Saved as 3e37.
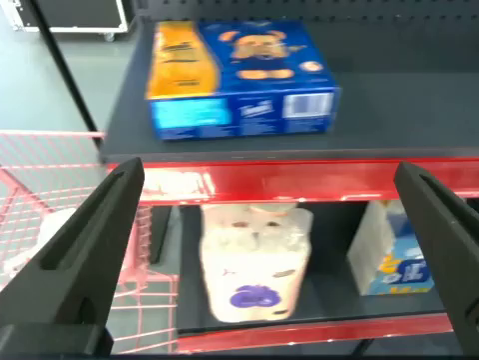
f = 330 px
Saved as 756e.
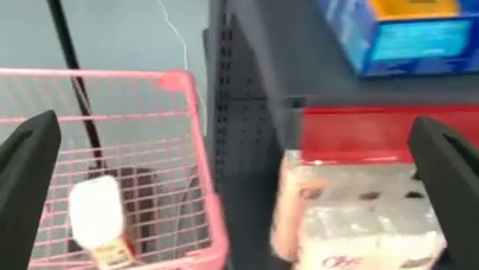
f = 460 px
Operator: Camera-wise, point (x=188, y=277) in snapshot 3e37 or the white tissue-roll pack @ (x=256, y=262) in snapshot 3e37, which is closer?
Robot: The white tissue-roll pack @ (x=256, y=262) in snapshot 3e37.
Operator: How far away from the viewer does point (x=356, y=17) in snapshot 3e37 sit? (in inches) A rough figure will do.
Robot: 18 inches.
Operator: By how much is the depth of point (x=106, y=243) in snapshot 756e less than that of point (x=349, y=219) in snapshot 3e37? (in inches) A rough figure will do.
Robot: 9 inches.
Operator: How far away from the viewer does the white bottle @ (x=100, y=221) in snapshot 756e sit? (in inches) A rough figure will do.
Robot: 20 inches.
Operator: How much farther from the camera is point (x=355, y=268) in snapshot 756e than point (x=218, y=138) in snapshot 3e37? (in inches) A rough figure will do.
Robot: 8 inches.
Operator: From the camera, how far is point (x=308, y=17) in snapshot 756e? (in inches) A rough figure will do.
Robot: 14 inches.
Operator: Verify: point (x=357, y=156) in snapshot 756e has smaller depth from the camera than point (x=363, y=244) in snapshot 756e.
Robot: Yes.
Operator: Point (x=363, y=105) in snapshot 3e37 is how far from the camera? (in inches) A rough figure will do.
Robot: 13 inches.
